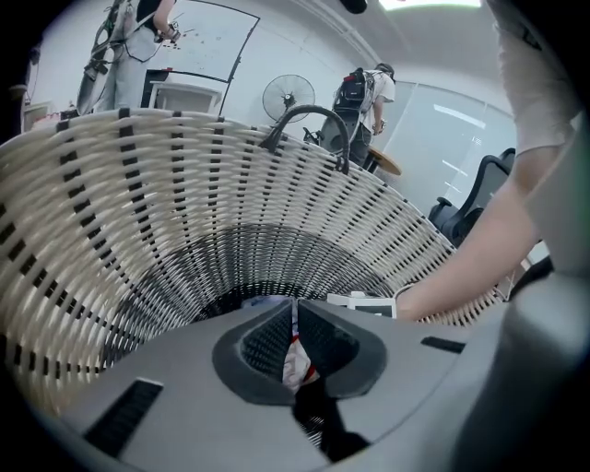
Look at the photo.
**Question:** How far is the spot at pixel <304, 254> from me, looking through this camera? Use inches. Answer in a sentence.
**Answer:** The camera sees the spot at pixel <304, 254> at a depth of 11.3 inches.

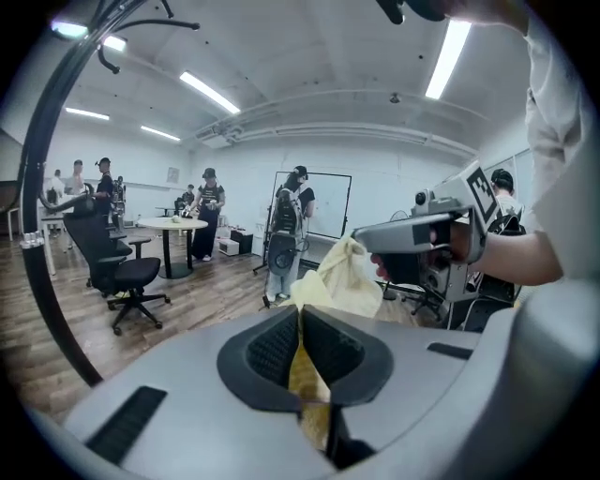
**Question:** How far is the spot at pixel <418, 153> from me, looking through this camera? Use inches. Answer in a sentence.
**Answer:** The camera sees the spot at pixel <418, 153> at a depth of 78.9 inches.

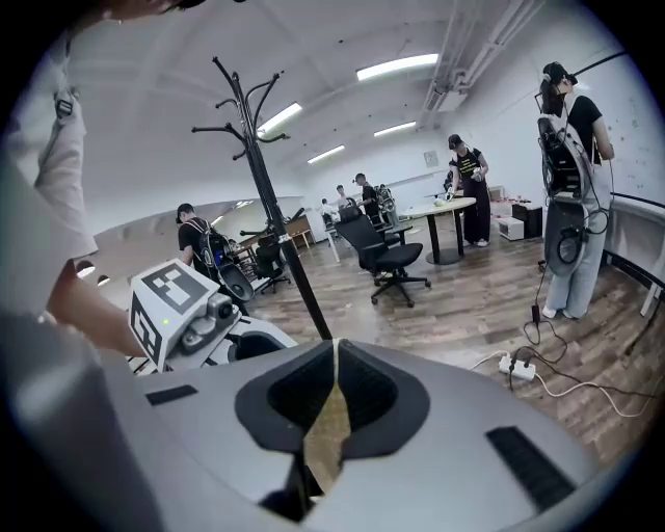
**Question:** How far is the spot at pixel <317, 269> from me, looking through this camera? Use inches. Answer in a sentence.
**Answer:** The camera sees the spot at pixel <317, 269> at a depth of 131.9 inches.

